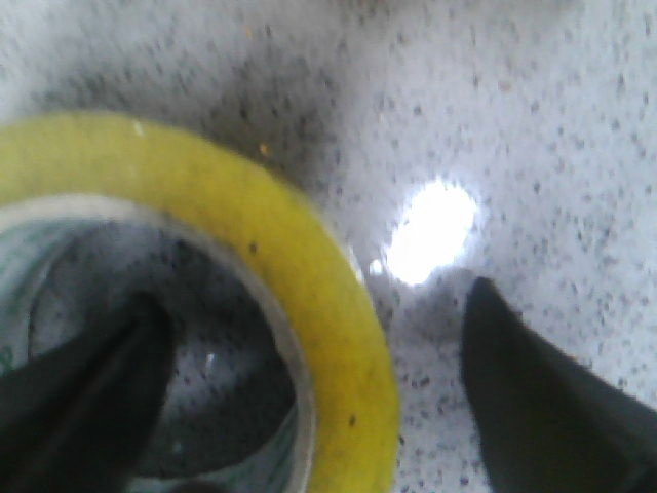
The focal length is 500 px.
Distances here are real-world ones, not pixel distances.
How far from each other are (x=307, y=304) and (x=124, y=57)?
3.52 inches

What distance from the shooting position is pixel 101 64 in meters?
0.134

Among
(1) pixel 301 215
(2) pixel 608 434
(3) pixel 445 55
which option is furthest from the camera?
(3) pixel 445 55

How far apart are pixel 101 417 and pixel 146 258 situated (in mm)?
60

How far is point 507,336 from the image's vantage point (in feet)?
0.327

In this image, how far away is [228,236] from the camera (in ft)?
0.287

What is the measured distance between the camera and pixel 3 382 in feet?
0.233

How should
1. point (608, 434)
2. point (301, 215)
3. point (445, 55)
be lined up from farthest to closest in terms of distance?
1. point (445, 55)
2. point (301, 215)
3. point (608, 434)

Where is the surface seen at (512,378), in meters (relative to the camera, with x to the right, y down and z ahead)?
(0.034, 0.029, 0.095)

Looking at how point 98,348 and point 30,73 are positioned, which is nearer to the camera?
point 98,348

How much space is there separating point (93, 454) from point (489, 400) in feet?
0.240

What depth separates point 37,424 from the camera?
0.216 ft

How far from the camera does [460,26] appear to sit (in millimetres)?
132

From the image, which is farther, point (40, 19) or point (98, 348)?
point (40, 19)

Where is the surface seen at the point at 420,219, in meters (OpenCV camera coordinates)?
(0.024, -0.001, 0.135)

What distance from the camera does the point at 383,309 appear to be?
0.136m

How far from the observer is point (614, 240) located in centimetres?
13.4

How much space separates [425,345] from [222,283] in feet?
0.189

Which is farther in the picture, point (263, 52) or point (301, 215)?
point (263, 52)

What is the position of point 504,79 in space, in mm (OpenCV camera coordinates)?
(46, -38, 133)

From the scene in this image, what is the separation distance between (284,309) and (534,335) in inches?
1.85

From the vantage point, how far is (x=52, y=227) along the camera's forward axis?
0.390 feet
